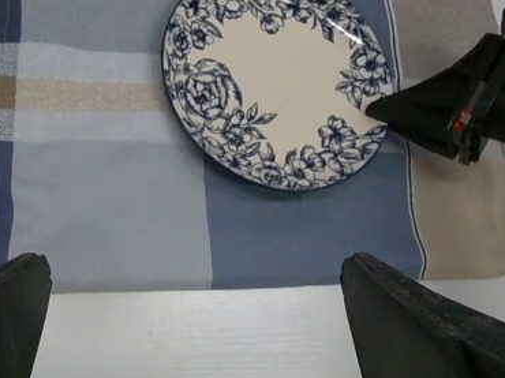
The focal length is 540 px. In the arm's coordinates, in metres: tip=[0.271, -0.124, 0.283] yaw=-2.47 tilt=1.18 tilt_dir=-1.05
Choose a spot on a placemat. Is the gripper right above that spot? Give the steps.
Placemat: at (86, 176)
Spot straight below the gripper: (88, 316)
Offset right in the picture: about -0.008 m
Offset up in the picture: about 0.104 m
Picture right, in the arm's axes = (cos(yaw), sin(yaw)) = (cos(-2.47), sin(-2.47)) = (-0.783, -0.622)
Picture up, in the arm's axes = (-sin(yaw), cos(yaw)) = (0.622, -0.783)
Move = offset right * picture right + offset up * picture up = -0.008 * (-0.783, -0.622) + 0.104 * (0.622, -0.783) = (0.071, -0.076) m
Target = tip + move = (0.271, -0.124) + (0.071, -0.076) = (0.342, -0.200) m
Distance to move = sqrt(0.071^2 + (-0.076)^2) = 0.104 m
Lined up (within 0.02 m)? 0.104 >= 0.02, so no
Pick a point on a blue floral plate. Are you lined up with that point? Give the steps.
Blue floral plate: at (275, 66)
Spot straight below the gripper: (88, 316)
Offset right in the picture: about 0.152 m
Offset up in the picture: about 0.223 m
Picture right, in the arm's axes = (cos(yaw), sin(yaw)) = (cos(-2.47), sin(-2.47)) = (-0.783, -0.622)
Picture up, in the arm's axes = (-sin(yaw), cos(yaw)) = (0.622, -0.783)
Move = offset right * picture right + offset up * picture up = 0.152 * (-0.783, -0.622) + 0.223 * (0.622, -0.783) = (0.020, -0.269) m
Target = tip + move = (0.271, -0.124) + (0.020, -0.269) = (0.291, -0.393) m
Distance to move = sqrt(0.020^2 + (-0.269)^2) = 0.270 m
Lined up (within 0.02 m)? 0.270 >= 0.02, so no
